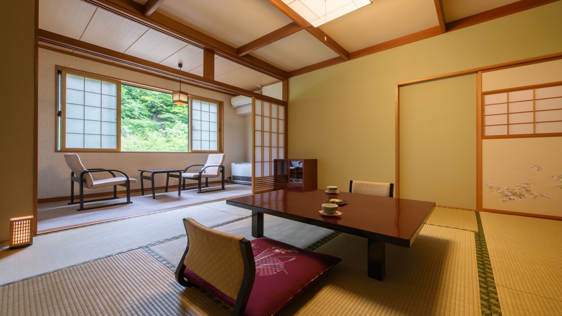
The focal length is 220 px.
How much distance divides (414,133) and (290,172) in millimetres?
2364

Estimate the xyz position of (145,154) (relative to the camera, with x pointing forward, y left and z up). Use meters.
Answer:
(4.96, 3.01, 0.09)

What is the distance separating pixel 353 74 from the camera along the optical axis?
4145 mm

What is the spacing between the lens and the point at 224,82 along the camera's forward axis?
570cm

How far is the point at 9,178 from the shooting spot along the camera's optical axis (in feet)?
6.44

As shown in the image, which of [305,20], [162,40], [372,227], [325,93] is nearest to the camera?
[372,227]

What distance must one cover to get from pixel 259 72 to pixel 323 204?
4155 mm

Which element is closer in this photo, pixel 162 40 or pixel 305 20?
pixel 305 20

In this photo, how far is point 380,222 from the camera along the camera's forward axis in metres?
1.33

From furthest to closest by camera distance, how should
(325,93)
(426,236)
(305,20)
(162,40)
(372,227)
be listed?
(325,93)
(162,40)
(305,20)
(426,236)
(372,227)

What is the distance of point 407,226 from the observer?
1.24 m

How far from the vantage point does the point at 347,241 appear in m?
2.03

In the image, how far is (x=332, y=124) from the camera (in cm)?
443

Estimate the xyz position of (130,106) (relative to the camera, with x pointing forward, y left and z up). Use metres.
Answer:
(7.63, 5.15, 1.77)

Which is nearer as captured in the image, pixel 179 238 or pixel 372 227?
pixel 372 227

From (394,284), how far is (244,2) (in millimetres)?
3238

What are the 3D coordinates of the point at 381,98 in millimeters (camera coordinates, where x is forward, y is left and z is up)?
(3795, -1710, 1011)

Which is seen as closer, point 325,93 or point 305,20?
point 305,20

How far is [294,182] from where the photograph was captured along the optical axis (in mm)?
4594

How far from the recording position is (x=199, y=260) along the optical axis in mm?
1111

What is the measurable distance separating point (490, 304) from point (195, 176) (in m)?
4.69

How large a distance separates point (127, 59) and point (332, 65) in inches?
135

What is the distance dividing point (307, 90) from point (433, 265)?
3962mm
